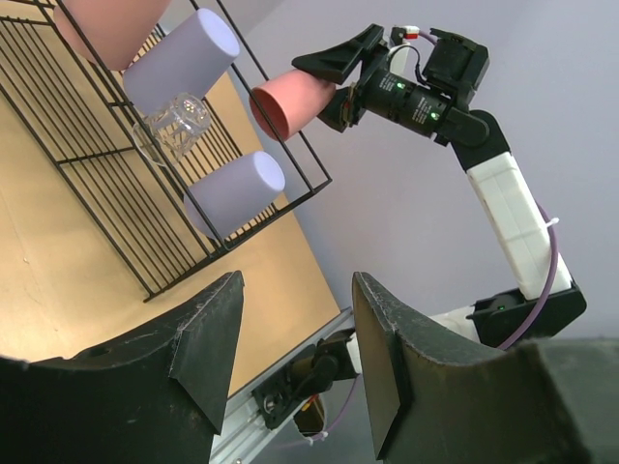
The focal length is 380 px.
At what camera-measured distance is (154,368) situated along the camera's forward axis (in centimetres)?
6.9

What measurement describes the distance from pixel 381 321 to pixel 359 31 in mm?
885

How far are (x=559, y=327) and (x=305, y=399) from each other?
406 mm

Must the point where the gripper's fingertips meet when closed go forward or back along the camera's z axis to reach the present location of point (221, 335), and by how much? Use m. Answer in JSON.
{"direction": "back", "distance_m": 0.033}

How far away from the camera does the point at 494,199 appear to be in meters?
0.46

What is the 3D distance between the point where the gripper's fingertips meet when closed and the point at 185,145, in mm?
335

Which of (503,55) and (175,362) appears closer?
(175,362)

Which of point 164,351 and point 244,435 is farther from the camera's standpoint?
point 244,435

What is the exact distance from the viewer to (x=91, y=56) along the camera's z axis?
409 millimetres

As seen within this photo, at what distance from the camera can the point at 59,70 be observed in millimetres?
554

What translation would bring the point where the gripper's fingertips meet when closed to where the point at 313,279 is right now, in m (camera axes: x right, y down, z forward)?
(0.010, 0.082, 0.730)

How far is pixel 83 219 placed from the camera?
1.597 feet

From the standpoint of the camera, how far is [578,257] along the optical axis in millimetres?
702

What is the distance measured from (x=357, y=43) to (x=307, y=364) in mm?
491

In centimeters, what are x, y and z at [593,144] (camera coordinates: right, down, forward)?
(49.9, -16.5, 66.4)

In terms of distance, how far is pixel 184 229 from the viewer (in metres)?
0.62

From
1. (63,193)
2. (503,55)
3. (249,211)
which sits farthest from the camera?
(503,55)

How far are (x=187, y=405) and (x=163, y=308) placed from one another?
0.48m

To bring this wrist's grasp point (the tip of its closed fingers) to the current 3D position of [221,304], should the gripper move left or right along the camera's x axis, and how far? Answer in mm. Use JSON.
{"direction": "left", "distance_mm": 22}

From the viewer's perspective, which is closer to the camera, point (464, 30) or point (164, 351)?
point (164, 351)

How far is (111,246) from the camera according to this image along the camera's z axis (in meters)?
0.50

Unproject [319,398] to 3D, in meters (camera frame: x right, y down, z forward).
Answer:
(0.014, 0.305, 0.713)

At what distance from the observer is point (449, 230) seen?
0.81 meters

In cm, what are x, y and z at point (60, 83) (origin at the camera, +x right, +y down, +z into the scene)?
(-36.6, -22.4, 54.4)

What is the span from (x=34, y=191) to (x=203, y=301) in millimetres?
462

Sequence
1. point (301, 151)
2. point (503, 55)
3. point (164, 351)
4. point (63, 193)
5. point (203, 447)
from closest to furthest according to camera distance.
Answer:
point (164, 351) → point (203, 447) → point (63, 193) → point (503, 55) → point (301, 151)

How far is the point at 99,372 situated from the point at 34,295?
44.9 centimetres
